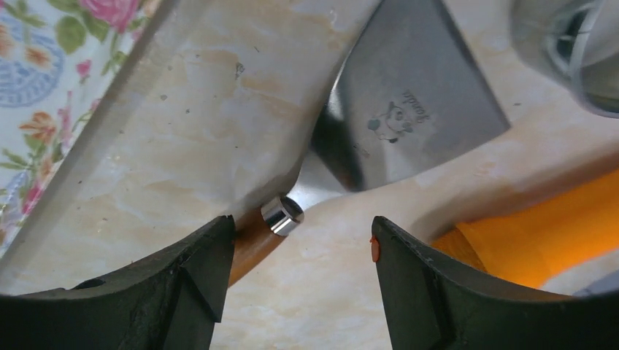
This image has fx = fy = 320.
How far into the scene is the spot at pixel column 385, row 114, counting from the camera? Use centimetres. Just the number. 13.2
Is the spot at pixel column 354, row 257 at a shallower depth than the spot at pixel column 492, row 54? Nope
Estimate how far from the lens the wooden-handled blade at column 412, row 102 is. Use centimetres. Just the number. 13.2
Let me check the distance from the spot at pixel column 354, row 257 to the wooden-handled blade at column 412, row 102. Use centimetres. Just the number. 10.6
